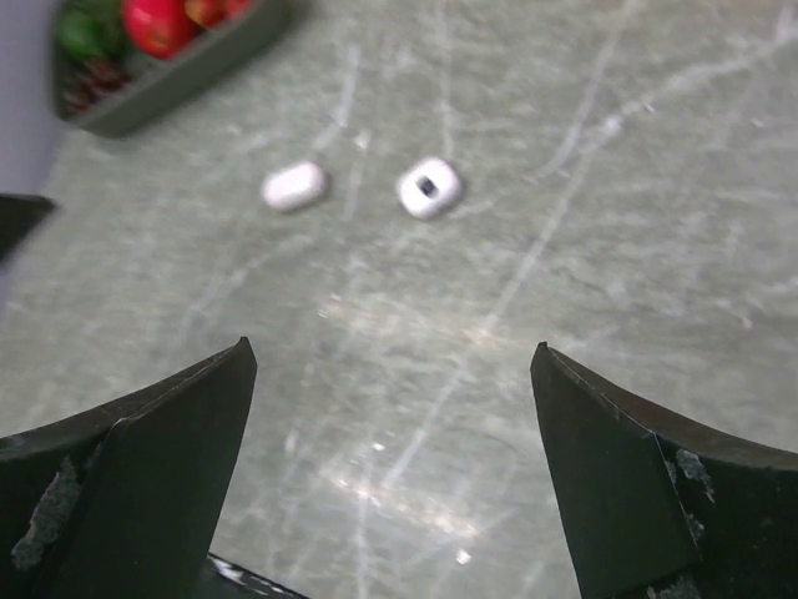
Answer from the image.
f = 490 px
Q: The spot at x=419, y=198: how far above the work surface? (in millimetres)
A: 23
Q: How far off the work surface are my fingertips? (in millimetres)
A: 257
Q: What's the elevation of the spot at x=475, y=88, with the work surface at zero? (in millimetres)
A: 0
